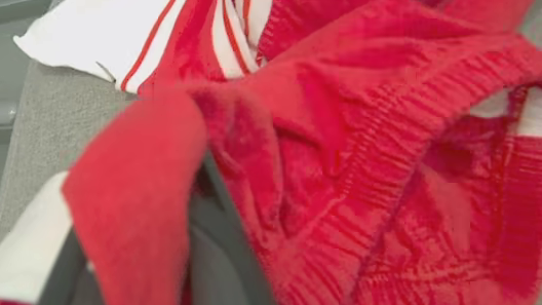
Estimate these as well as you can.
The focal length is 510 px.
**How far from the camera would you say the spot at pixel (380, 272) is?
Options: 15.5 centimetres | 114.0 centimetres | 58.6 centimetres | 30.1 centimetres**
15.5 centimetres

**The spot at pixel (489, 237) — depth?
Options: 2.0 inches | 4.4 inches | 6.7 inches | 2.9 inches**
6.7 inches

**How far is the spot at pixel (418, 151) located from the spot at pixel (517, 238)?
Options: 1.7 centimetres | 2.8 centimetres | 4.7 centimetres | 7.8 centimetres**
4.7 centimetres

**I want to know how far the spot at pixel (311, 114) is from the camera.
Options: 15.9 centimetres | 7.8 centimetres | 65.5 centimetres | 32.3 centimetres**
15.9 centimetres

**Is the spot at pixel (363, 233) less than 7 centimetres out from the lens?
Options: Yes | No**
No

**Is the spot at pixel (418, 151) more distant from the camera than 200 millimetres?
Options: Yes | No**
No

